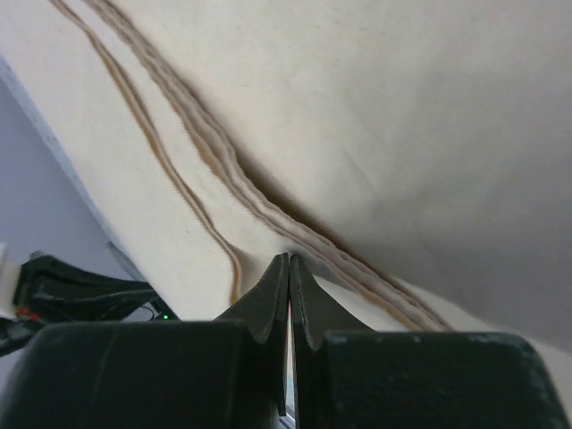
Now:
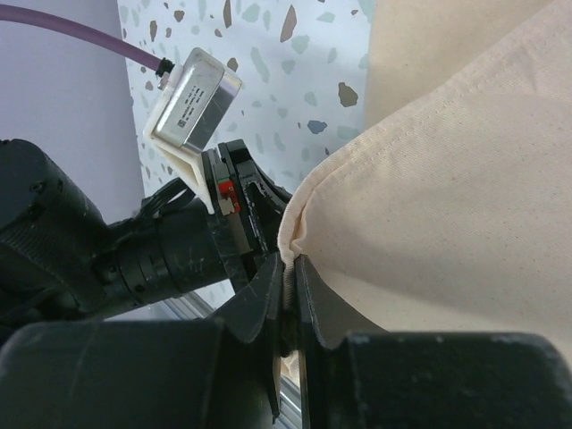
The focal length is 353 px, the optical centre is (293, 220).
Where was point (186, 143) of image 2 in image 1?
moved
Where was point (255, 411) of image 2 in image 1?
on the gripper
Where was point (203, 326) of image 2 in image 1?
on the gripper
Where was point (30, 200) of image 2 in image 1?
moved
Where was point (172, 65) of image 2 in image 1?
moved
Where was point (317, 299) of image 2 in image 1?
on the gripper
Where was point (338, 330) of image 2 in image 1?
on the gripper
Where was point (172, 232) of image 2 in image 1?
out of view
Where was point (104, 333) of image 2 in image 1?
on the gripper
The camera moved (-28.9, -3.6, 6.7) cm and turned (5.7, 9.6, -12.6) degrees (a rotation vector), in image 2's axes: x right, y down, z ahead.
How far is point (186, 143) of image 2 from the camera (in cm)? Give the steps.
Match in image 1: it moved, so can't triangulate
Estimated depth ~ 16.5 cm
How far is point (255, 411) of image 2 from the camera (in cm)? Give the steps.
Match in image 1: it moves with the camera, so can't triangulate
Estimated depth ~ 6.0 cm
